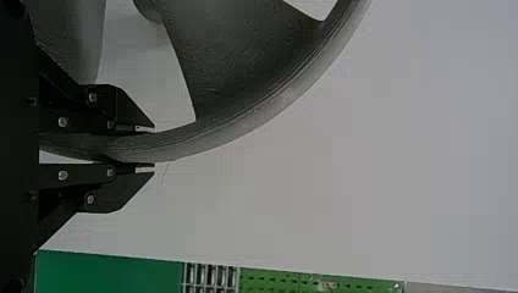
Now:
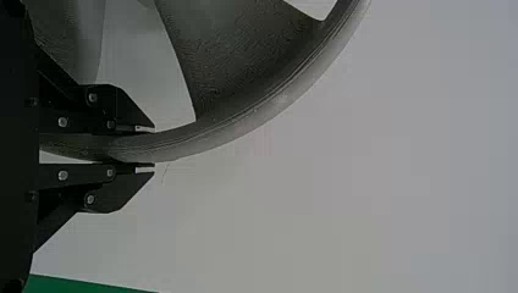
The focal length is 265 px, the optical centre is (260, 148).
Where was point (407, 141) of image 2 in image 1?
[372, 124]
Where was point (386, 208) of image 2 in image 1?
[359, 179]
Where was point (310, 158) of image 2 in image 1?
[295, 142]
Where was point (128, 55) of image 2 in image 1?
[144, 68]
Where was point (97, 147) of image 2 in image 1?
on the gripper
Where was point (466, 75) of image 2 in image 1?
[414, 69]
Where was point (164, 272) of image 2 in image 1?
[182, 243]
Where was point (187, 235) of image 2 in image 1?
[199, 211]
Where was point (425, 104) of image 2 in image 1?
[384, 94]
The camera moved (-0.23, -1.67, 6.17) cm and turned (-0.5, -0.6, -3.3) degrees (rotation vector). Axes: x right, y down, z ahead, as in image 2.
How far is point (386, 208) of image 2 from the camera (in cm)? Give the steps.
Match in image 1: (359, 179)
Lens distortion: small
With the camera's turn undone = (359, 179) rotated by (0.5, 0.6, 3.3) degrees = (360, 183)
Parallax in x = 360 - 386 = -26 px
Pixels from centre = 360 - 260 = 100 px
Depth = (focal length * move right - pixels from centre * move ahead) / parallax = (265 * (-0.23) - 100 * 6.17) / (-26) = (-60.95 - 617) / (-26) = -677.95 / (-26) = 26.1 cm
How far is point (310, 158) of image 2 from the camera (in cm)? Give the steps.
Match in image 1: (295, 142)
Lens distortion: small
With the camera's turn undone = (295, 142) rotated by (0.5, 0.6, 3.3) degrees = (298, 142)
Parallax in y = 142 - 158 = -16 px
Pixels from centre = 142 - 148 = -6 px
Depth = (focal length * move down - pixels from centre * move ahead) / parallax = (265 * (-1.67) - (-6) * 6.17) / (-16) = (-442.55 - (-37.02)) / (-16) = -405.53 / (-16) = 25.3 cm
